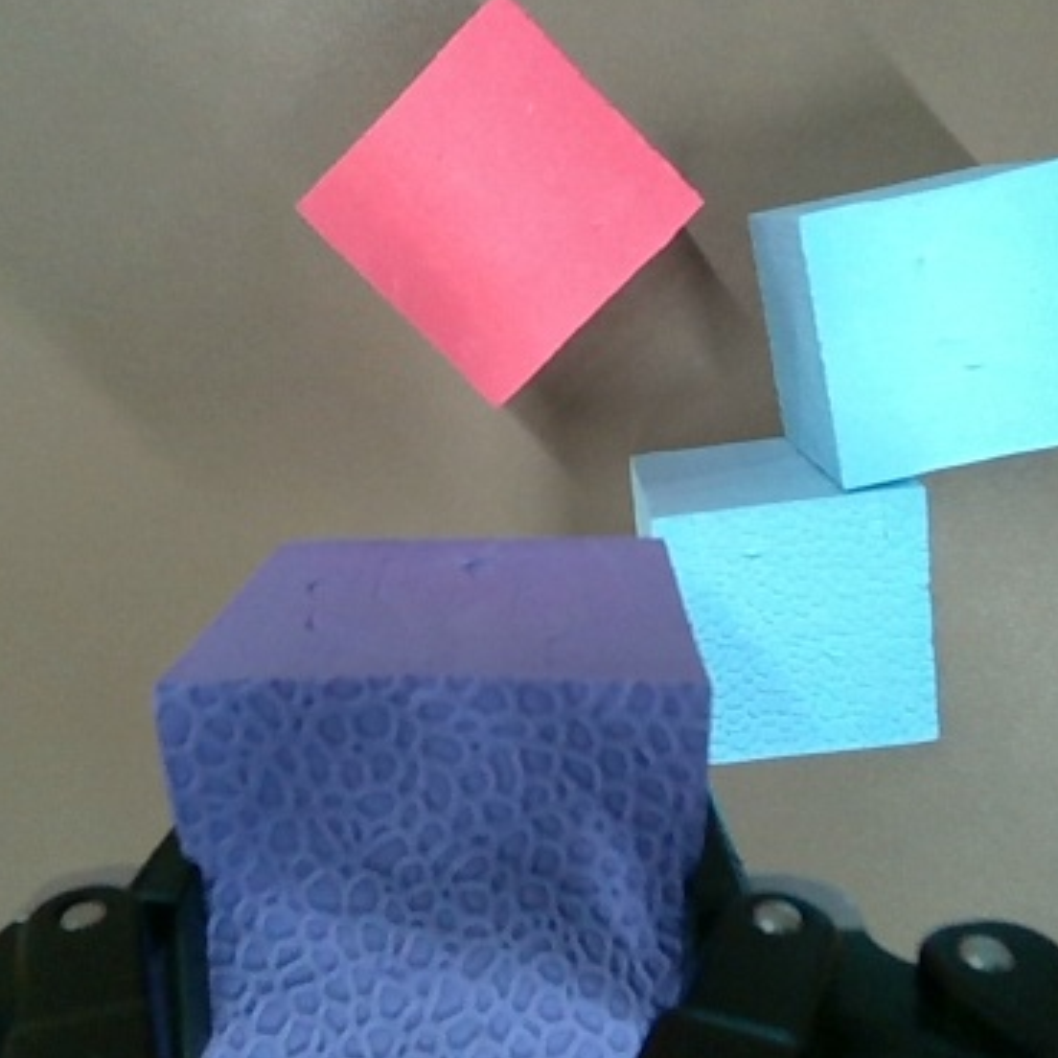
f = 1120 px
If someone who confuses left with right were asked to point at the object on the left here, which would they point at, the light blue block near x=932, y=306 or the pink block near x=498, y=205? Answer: the light blue block
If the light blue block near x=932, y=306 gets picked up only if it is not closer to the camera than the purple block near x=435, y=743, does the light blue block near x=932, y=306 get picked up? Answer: yes
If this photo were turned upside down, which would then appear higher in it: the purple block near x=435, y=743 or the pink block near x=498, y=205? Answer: the purple block
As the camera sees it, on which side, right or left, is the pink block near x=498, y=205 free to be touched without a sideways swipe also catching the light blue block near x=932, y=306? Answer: left
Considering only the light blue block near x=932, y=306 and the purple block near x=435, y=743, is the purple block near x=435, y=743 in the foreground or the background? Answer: the foreground
